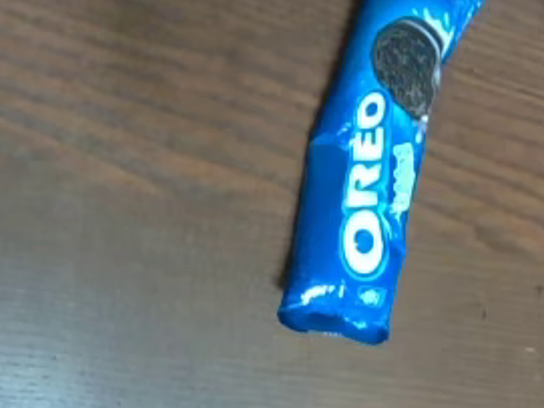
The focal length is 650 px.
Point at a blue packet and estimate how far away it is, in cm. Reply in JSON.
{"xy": [422, 3], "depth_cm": 31.0}
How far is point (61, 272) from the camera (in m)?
0.303
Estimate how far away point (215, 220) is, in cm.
32.1
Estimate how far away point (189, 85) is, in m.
0.312
